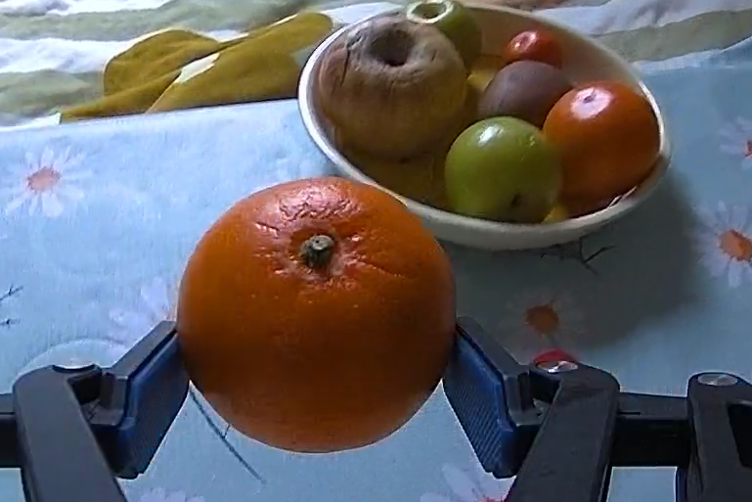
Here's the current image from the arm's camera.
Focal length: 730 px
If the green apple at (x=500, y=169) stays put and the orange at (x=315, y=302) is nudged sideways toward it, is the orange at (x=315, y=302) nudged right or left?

right

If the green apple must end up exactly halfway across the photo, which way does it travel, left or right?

left

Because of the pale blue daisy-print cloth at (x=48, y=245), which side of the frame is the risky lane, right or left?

left

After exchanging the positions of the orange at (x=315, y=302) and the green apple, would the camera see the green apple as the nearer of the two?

yes

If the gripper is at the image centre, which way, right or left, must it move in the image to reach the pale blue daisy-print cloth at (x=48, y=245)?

left

